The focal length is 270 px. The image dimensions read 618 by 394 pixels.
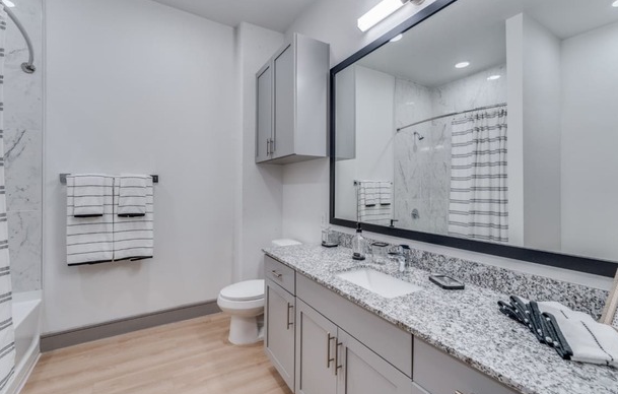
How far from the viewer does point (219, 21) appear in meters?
2.71

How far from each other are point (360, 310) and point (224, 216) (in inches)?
80.5

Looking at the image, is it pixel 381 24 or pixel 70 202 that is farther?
pixel 70 202

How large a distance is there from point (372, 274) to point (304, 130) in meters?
1.12

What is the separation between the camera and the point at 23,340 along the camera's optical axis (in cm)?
181

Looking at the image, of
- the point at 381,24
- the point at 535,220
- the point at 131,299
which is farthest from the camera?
the point at 131,299

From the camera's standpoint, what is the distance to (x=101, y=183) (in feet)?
7.06

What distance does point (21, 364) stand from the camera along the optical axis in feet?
5.78

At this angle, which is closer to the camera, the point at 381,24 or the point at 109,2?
the point at 381,24

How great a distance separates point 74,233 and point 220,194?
1.15 metres

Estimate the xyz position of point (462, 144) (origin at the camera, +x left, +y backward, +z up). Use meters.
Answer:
(-0.71, -1.27, 0.24)

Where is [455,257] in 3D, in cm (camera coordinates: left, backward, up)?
(-68, -129, -28)

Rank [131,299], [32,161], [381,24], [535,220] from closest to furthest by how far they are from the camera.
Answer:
[535,220], [381,24], [32,161], [131,299]

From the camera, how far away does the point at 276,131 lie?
2.27 meters

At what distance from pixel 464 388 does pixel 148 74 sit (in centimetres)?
295

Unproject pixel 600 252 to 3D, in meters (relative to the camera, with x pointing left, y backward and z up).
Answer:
(-0.92, -0.87, -0.18)

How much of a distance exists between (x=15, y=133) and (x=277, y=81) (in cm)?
190

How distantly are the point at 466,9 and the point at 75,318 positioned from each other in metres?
3.26

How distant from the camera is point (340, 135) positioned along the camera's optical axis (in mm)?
2025

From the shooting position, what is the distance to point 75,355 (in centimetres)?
206

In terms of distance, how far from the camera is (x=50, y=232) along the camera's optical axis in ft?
6.85

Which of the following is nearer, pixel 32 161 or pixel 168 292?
pixel 32 161

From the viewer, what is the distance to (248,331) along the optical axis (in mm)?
2248
